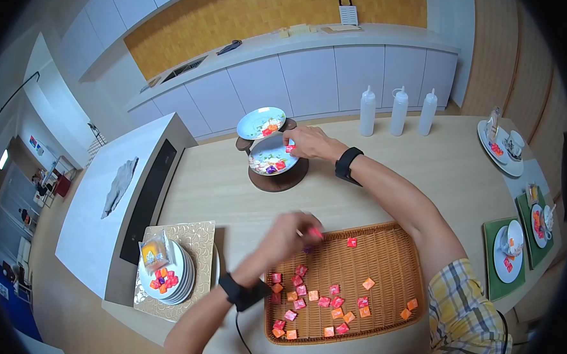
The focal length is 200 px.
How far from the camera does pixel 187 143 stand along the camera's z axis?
2.783 ft

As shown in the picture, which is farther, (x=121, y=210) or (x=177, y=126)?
(x=177, y=126)

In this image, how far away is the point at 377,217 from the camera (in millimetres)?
468

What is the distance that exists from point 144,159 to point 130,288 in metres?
0.46

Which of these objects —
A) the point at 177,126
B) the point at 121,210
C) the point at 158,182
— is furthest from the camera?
the point at 177,126

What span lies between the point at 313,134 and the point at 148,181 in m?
0.57

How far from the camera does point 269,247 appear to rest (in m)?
0.29

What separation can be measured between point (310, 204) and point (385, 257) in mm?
244

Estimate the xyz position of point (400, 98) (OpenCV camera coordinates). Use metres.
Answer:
(0.362, -0.241, 0.495)

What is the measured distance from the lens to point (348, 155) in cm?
34.6

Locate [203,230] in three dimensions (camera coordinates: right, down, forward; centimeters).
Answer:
(-21.9, 14.7, 49.8)

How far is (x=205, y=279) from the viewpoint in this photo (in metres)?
0.41

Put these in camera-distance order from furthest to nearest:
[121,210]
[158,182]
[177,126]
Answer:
[177,126] > [158,182] > [121,210]

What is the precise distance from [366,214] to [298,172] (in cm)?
23.5

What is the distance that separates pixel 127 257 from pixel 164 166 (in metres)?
0.38

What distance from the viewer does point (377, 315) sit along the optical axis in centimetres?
31.5

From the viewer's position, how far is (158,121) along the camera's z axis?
706mm

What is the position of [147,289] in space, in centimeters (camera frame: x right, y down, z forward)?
(-36.5, 30.6, 37.6)

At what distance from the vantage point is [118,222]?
44.3 centimetres

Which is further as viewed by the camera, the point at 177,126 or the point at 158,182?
the point at 177,126

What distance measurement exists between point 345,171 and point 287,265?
25.7 centimetres

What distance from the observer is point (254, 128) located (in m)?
0.57
